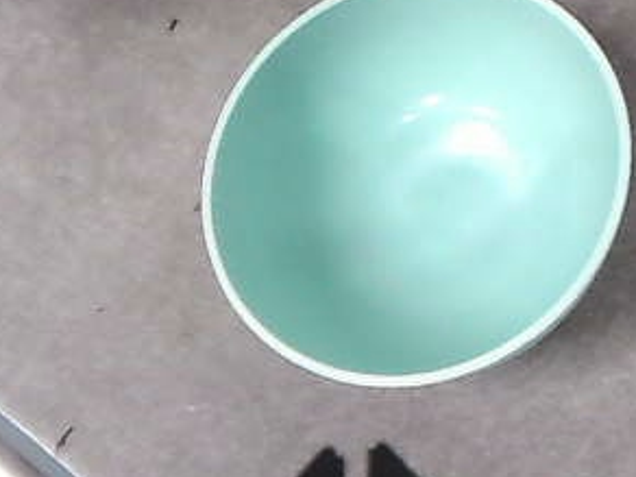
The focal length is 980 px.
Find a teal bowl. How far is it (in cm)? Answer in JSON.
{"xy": [417, 170], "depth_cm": 32.0}
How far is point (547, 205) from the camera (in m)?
0.301
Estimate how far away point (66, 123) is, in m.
0.380
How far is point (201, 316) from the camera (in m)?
0.336
